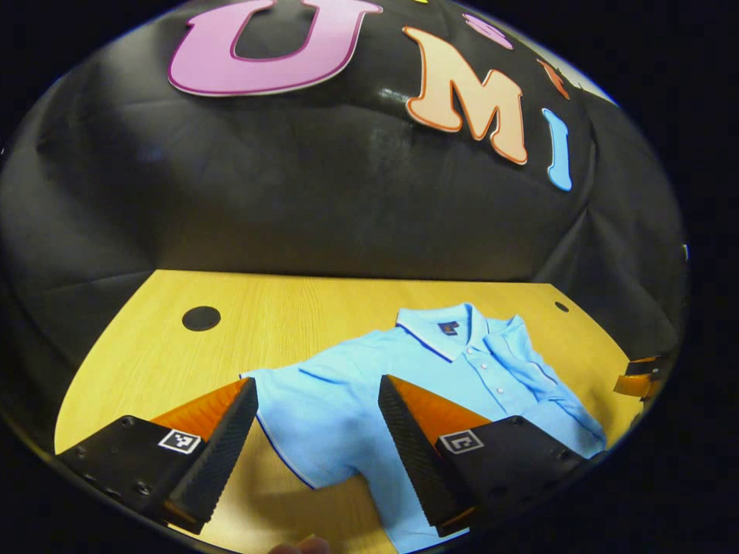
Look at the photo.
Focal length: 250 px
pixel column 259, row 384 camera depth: 19.7 centimeters
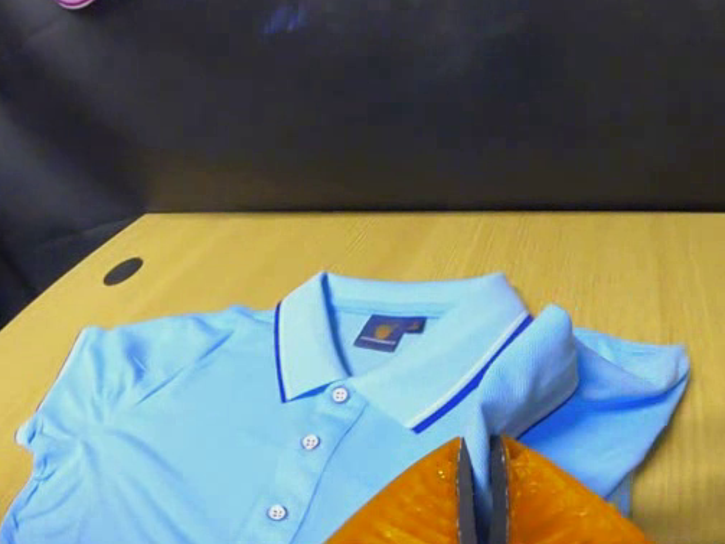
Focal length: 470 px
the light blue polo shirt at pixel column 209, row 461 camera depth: 23.2 centimeters
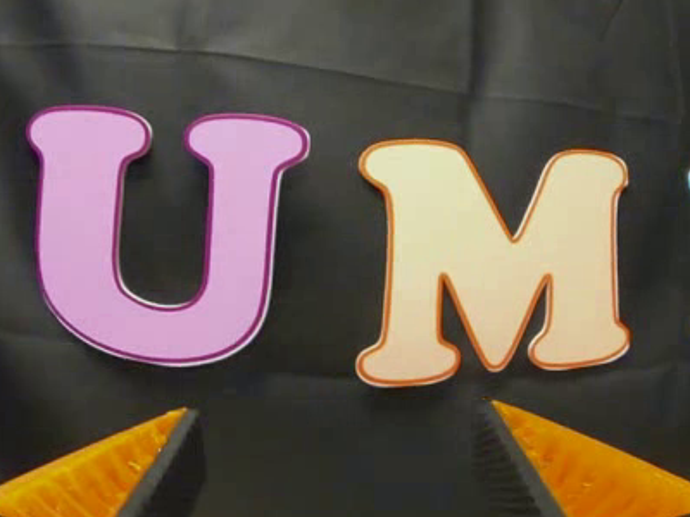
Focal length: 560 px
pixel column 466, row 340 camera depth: 56.9 centimeters
